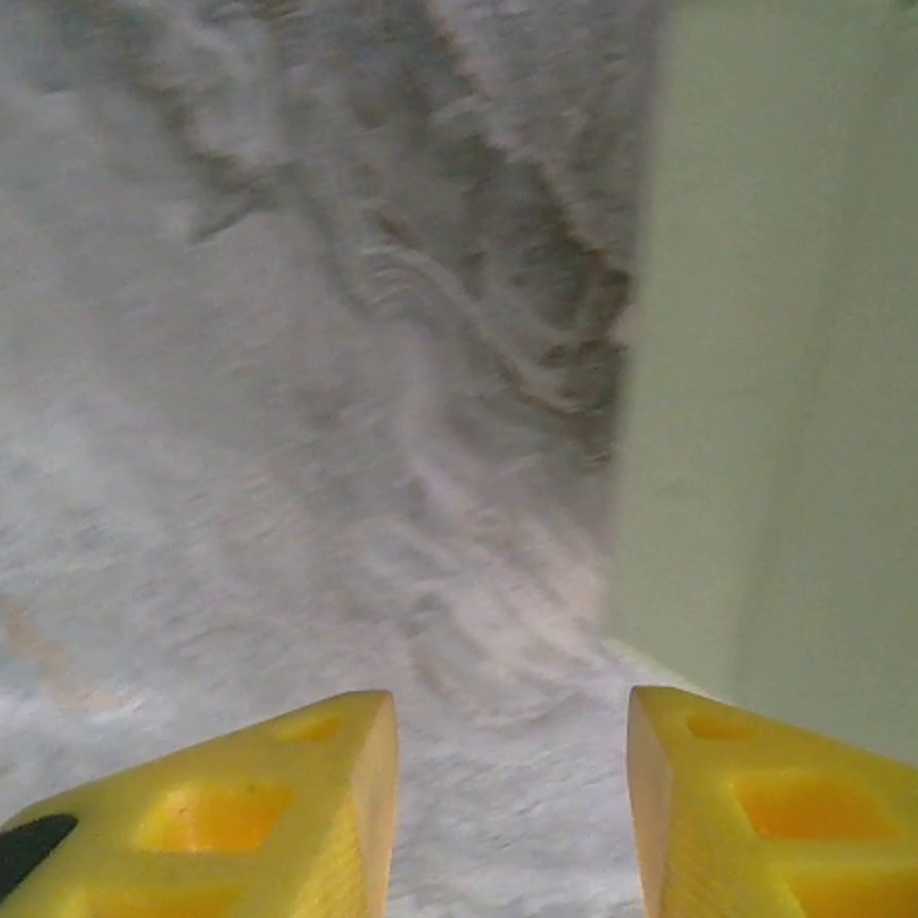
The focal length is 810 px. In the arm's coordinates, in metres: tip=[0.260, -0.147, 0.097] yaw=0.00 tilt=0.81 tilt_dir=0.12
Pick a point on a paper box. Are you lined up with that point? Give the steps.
Paper box: pixel (900, 386)
Going straight down, the gripper lands at: (174, 506)
Error right in the image ≈ 0.074 m
Error up in the image ≈ 0.027 m
Image right, in the arm's axes = (cos(yaw), sin(yaw)) = (cos(0.00), sin(0.00)) = (1.000, 0.000)
Image up, in the arm's axes = (-sin(yaw), cos(yaw)) = (0.000, 1.000)
Move = error right · image right + error up · image up = 0.074 · (1.000, 0.000) + 0.027 · (0.000, 1.000) = (0.074, 0.027) m
New position = tip + move = (0.260, -0.147) + (0.074, 0.027) = (0.334, -0.120) m
Distance to move = √(0.074² + 0.027²) = 0.079 m
Lined up (within 0.02 m)? 0.079 ≥ 0.02, so no
